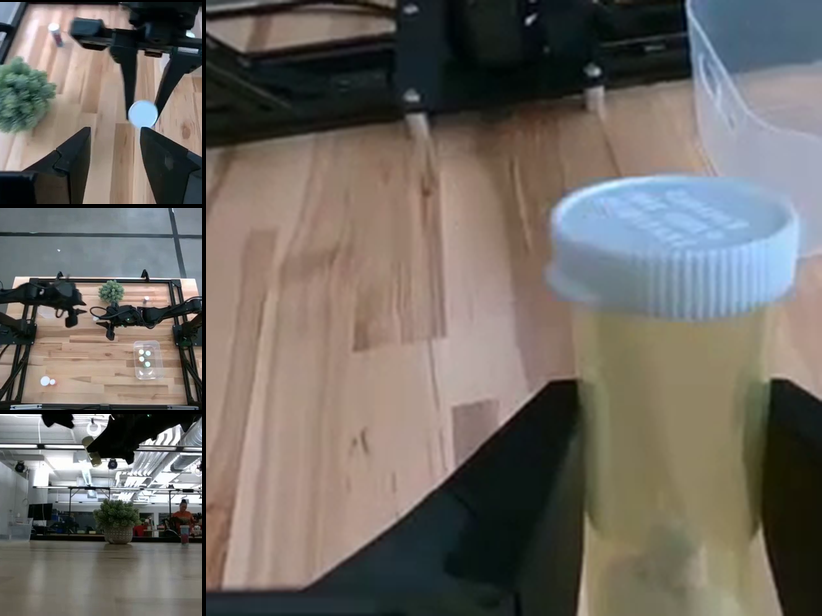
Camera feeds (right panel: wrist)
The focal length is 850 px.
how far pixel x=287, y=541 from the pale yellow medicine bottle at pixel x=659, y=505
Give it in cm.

26.2

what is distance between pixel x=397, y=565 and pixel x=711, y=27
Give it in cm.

45.0

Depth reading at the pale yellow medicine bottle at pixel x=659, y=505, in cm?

9.4

